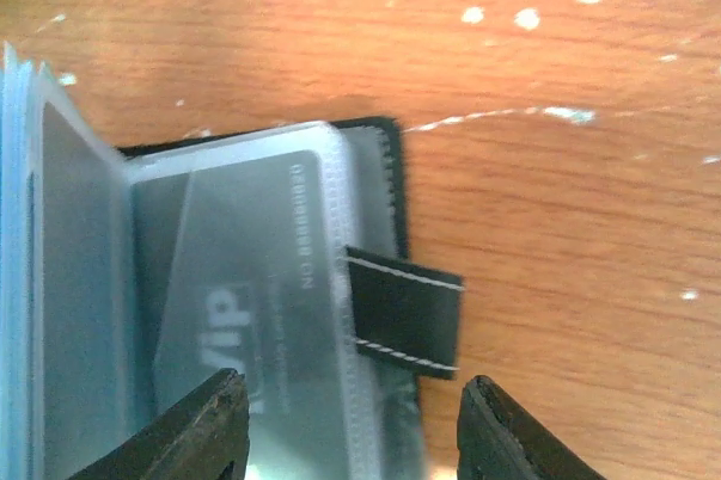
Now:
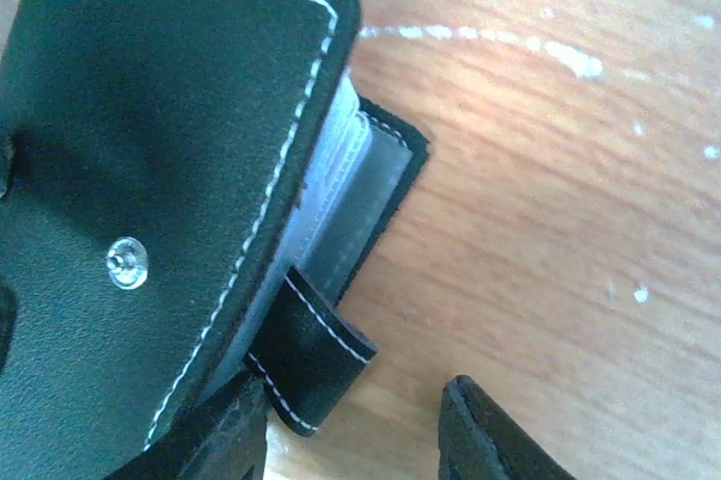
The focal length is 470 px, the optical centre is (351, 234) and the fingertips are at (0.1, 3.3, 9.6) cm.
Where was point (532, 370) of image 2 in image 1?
[612, 384]
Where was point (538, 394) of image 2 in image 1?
[623, 405]
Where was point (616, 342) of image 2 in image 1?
[682, 341]
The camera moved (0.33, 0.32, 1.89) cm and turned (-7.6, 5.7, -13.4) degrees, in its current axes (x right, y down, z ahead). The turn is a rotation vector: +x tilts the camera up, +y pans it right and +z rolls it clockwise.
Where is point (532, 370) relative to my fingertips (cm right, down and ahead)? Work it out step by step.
Same point in image 1: (612, 384)
Lens distortion: small
With the camera's turn undone = (612, 384) rotated by (7.6, -5.7, 13.4) degrees = (515, 359)
Shift in x = 515 - 532 = -17 px
Pixels from centre = 515 - 351 = 164 px
Depth = (focal length · move right - pixels from centre · move ahead) / shift = (470 · 0.33 - 164 · 1.89) / (-17) = (155.1 - 309.96) / (-17) = -154.86 / (-17) = 9.1 cm
Right of the camera = (x - centre x) · depth / focal length = (532 - 351) · 9.1 / 470 = 3.5 cm
Down from the camera = (y - centre y) · depth / focal length = (370 - 234) · 9.1 / 470 = 2.6 cm
Offset = (right, down, depth) - fingertips = (3.5, 2.6, 9.1) - (0.1, 3.3, 9.6) = (3.4, -0.7, -0.5) cm
Would closing now pinch that exact spot? maybe
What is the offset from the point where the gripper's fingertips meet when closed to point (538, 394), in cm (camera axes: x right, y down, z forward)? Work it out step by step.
Same point in image 1: (623, 405)
Lens distortion: small
With the camera's turn undone = (623, 405) rotated by (7.6, -5.7, 13.4) degrees = (519, 379)
Shift in x = 519 - 538 = -19 px
Pixels from centre = 519 - 351 = 168 px
Depth = (focal length · move right - pixels from centre · move ahead) / shift = (470 · 0.33 - 168 · 1.89) / (-19) = (155.1 - 317.52) / (-19) = -162.42 / (-19) = 8.5 cm
Right of the camera = (x - centre x) · depth / focal length = (538 - 351) · 8.5 / 470 = 3.4 cm
Down from the camera = (y - centre y) · depth / focal length = (394 - 234) · 8.5 / 470 = 2.9 cm
Offset = (right, down, depth) - fingertips = (3.4, 2.9, 8.5) - (0.1, 3.3, 9.6) = (3.3, -0.4, -1.1) cm
Would closing now pinch that exact spot? maybe
